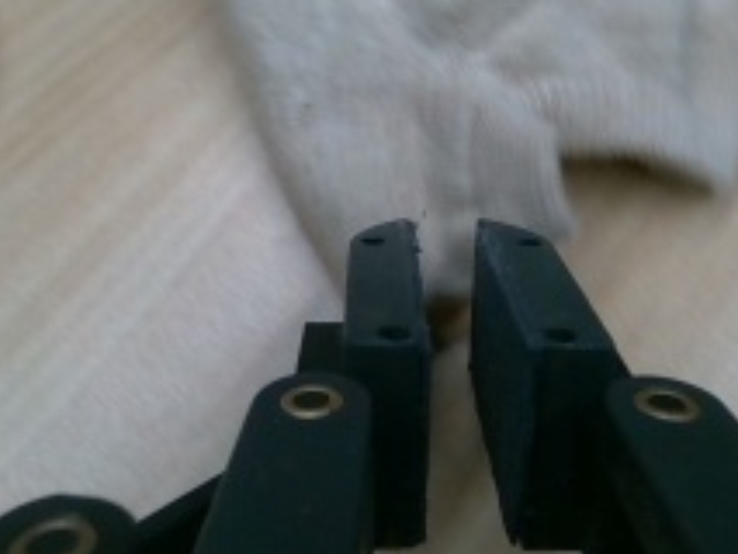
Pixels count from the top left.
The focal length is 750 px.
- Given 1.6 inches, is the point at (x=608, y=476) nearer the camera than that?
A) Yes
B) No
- B
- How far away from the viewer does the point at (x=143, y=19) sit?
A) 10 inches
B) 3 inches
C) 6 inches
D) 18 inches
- C
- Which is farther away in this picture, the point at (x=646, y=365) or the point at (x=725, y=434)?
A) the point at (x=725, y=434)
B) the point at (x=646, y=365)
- B
